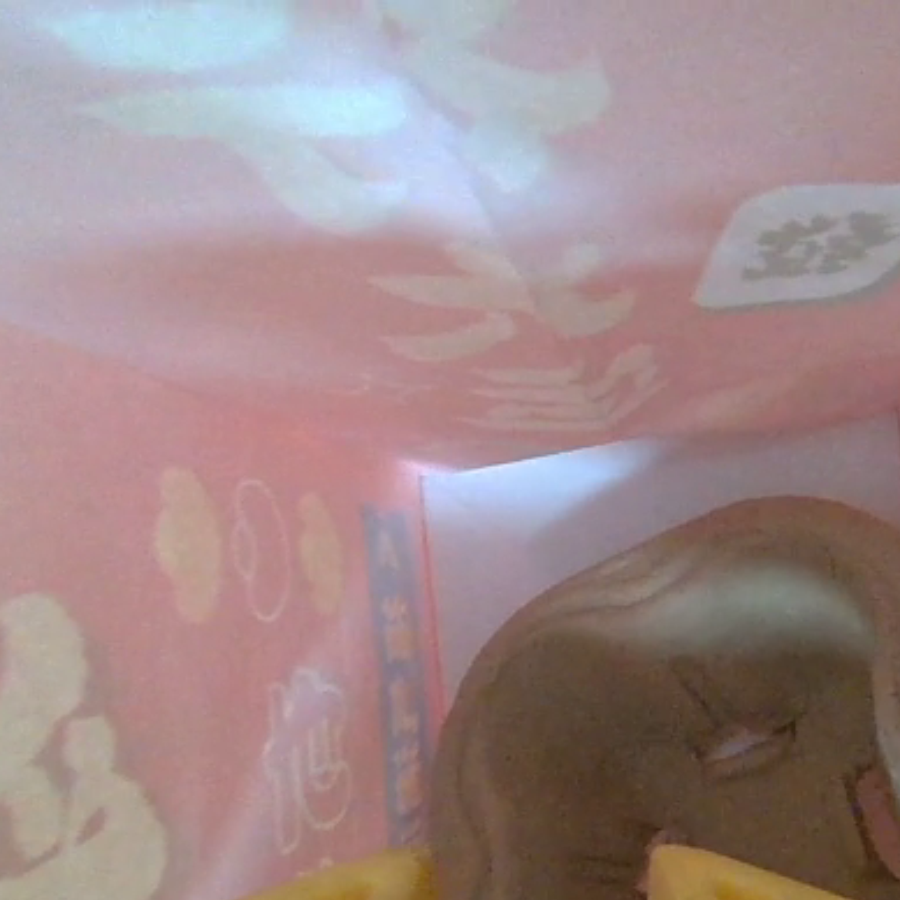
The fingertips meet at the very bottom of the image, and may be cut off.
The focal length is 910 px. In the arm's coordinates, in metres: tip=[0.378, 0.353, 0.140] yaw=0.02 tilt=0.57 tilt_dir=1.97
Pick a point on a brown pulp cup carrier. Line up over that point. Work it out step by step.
Brown pulp cup carrier: pixel (787, 673)
Going straight down, the gripper lands at: (654, 750)
Error right in the picture ≈ 0.027 m
Error up in the picture ≈ 0.017 m
Picture right, in the arm's axes = (cos(yaw), sin(yaw)) = (cos(0.02), sin(0.02)) = (1.000, 0.020)
Picture up, in the arm's axes = (-sin(yaw), cos(yaw)) = (-0.020, 1.000)
Move = error right × picture right + error up × picture up = 0.027 × (1.000, 0.020) + 0.017 × (-0.020, 1.000) = (0.027, 0.018) m
Goal = tip + move = (0.378, 0.353) + (0.027, 0.018) = (0.405, 0.371) m
Length of the move = √(0.027² + 0.018²) = 0.032 m
Lined up before the move (within 0.02 m)? 0.032 ≥ 0.02, so no
